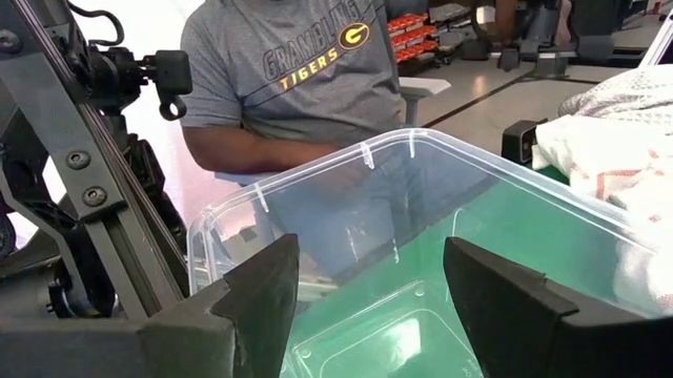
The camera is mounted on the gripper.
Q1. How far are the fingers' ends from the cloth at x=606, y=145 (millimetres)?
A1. 346 millimeters

